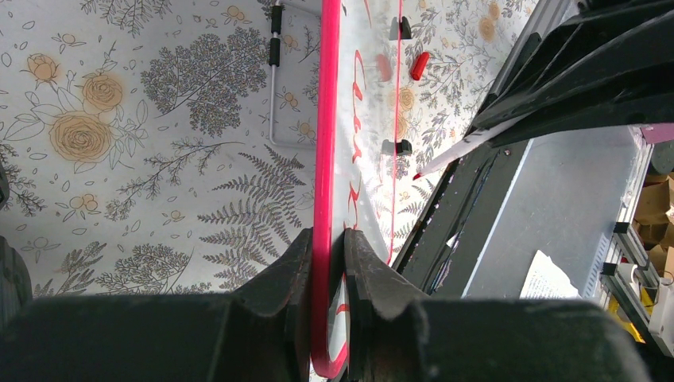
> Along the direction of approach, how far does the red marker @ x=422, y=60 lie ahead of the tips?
roughly 34.8 cm
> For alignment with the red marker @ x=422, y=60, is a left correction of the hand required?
no
